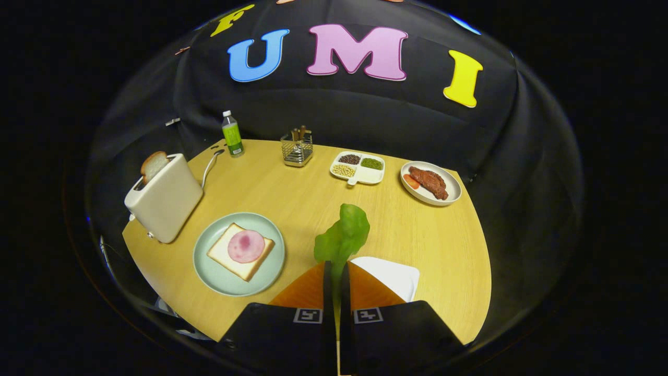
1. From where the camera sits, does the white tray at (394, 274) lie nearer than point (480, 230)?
yes
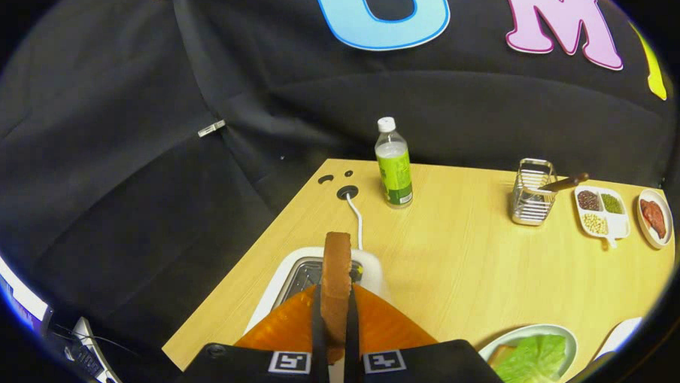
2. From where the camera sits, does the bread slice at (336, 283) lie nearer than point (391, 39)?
yes
